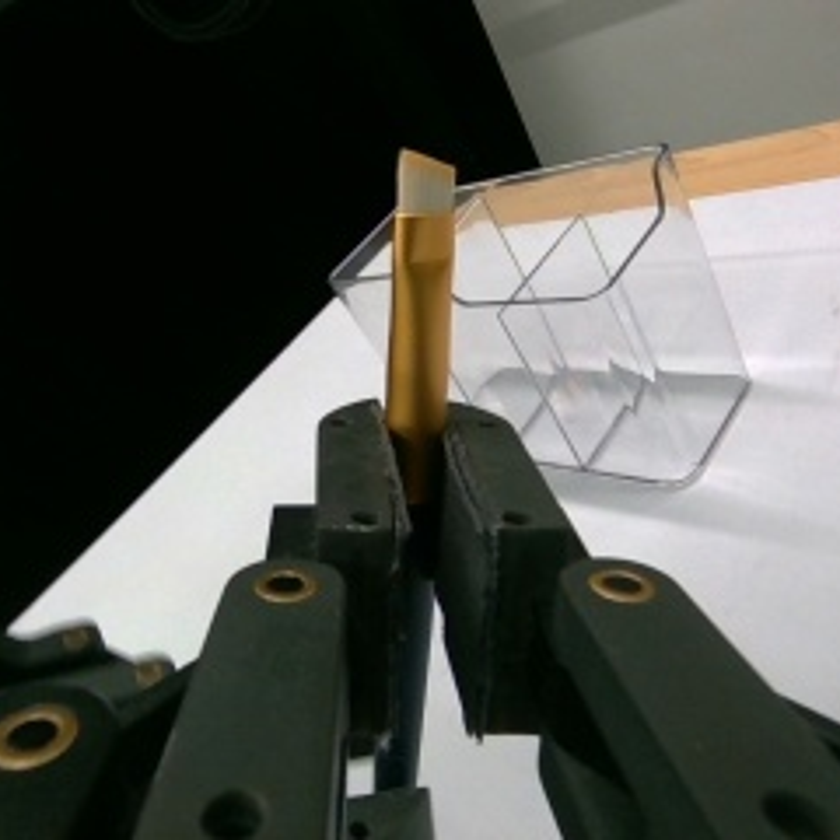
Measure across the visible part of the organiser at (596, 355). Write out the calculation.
Real size ~ 11.6 cm
Edge pixels: (555, 170), (620, 478)
Size in pixels = sqrt((620 - 555)**2 + (478 - 170)**2) = 315 px
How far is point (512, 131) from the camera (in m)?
1.548
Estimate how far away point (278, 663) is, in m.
0.060
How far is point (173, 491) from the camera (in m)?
0.479
